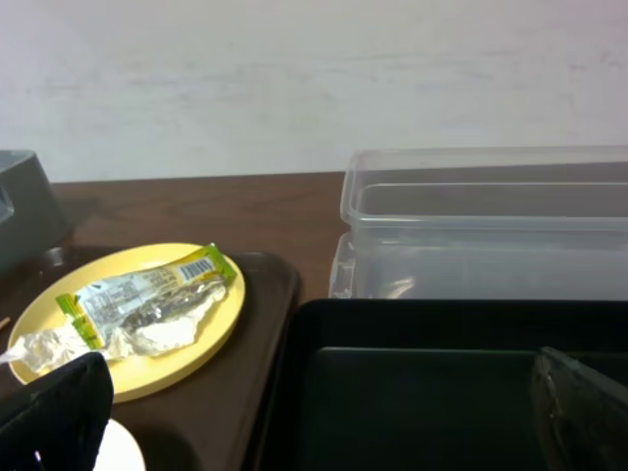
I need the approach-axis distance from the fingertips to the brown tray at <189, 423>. Around 12.7 cm to go.
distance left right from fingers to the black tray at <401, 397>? I'd say 5.8 cm to the right.
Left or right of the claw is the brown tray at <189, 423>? Left, no doubt.
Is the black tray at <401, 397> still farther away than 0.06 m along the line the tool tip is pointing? Yes.
